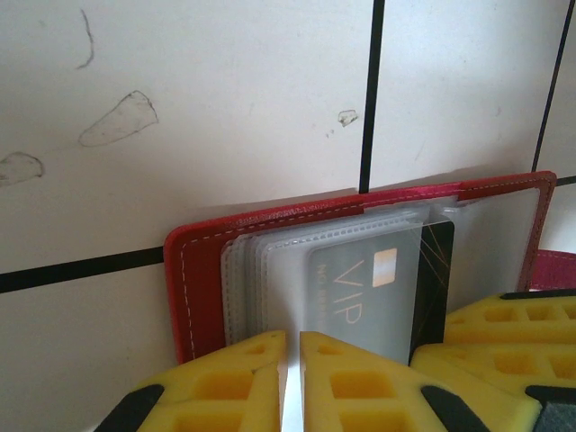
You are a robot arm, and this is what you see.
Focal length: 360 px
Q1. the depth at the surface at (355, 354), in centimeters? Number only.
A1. 7.5

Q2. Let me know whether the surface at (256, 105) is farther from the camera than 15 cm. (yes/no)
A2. no

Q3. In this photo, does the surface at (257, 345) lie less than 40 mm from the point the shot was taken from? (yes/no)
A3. no

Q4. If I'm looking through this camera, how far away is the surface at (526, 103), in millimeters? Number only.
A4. 139

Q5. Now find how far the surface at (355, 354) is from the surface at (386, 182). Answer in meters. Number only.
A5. 0.056

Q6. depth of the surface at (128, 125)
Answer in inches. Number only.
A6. 2.8

